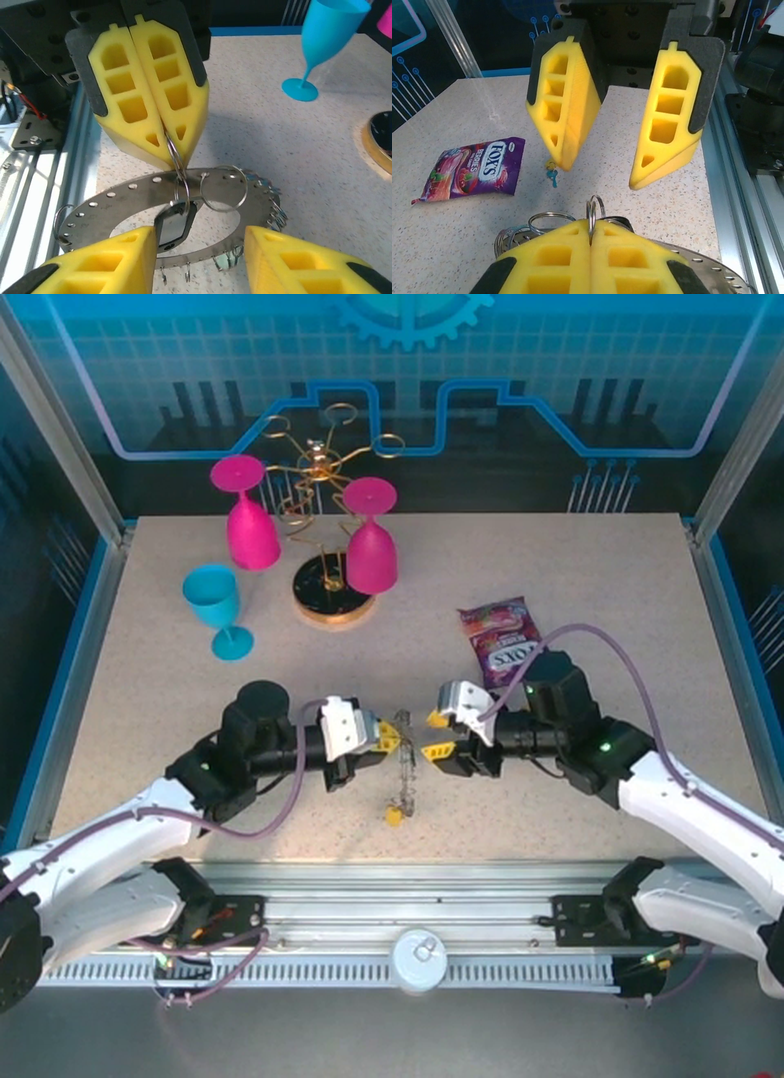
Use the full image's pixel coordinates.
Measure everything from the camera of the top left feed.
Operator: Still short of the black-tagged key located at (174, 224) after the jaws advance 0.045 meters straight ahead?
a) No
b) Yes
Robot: a)
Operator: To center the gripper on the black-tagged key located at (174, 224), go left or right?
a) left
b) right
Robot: a)
